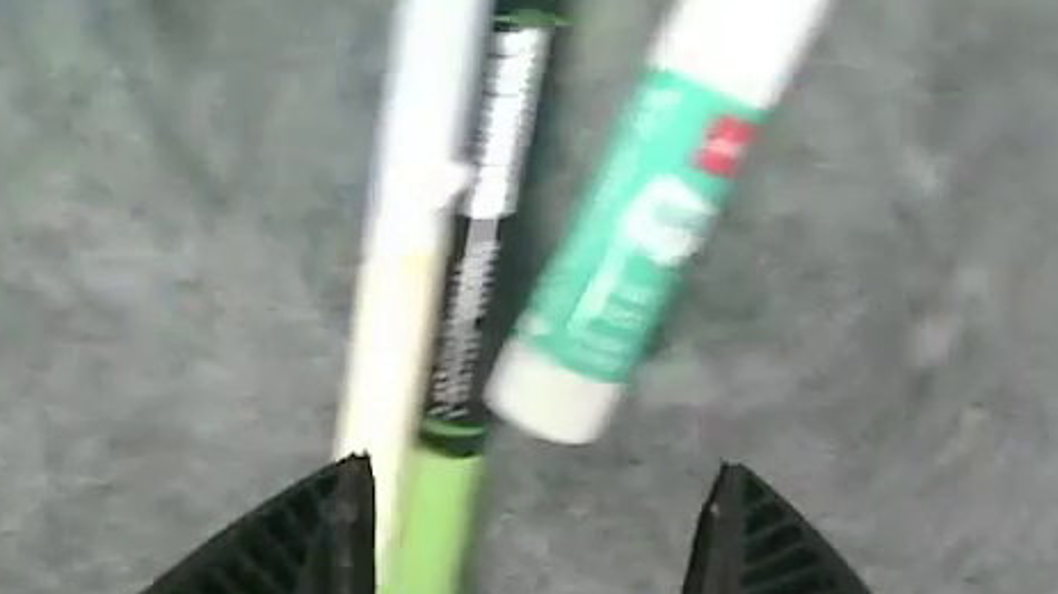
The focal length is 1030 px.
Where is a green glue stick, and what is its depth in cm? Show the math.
Pixel: (736, 33)
Opposite edges: (607, 157), (717, 214)
Size in the image = sqrt((717 - 607)^2 + (214 - 157)^2) = 124 px
Real size: about 2.0 cm
Depth = focal length * real size / size in the image = 1030 * 2.0 / 124 = 16.6 cm
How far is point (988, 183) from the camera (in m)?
0.186
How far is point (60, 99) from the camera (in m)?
0.160
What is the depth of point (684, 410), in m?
0.191
